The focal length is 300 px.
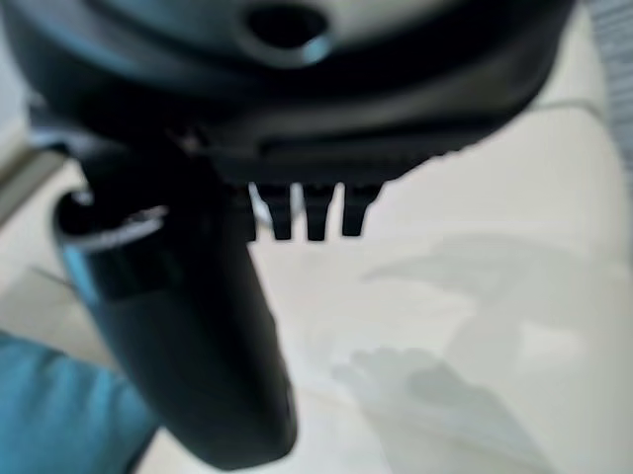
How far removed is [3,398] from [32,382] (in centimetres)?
2.7

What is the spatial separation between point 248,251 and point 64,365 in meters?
0.429

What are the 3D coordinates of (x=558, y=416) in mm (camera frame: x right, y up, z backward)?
(142, -99, -174)

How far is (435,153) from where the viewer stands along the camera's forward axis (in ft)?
0.204

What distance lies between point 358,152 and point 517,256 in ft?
0.764

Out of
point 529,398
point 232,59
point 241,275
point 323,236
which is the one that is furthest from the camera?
point 529,398

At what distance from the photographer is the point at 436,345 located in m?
0.237

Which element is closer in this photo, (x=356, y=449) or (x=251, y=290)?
(x=251, y=290)

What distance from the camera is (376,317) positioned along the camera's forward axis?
28.6 centimetres

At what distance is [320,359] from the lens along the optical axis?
0.981 feet

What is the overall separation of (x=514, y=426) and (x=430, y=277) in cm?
12.3

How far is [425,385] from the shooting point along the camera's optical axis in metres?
0.226

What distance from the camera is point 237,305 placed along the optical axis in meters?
0.068

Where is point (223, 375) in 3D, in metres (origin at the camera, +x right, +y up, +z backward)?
(-0.021, -0.030, -0.069)

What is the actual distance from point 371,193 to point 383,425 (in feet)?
0.668

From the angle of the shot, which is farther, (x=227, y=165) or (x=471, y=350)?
(x=471, y=350)

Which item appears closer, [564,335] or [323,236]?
[323,236]

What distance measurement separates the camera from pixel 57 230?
55 millimetres

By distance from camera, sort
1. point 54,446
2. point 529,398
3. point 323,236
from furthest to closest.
1. point 54,446
2. point 529,398
3. point 323,236

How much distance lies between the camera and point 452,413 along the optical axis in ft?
0.674

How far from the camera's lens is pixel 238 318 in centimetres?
6.8

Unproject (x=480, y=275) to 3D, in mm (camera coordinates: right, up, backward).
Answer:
(135, -23, -247)

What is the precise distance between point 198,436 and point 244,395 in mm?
18
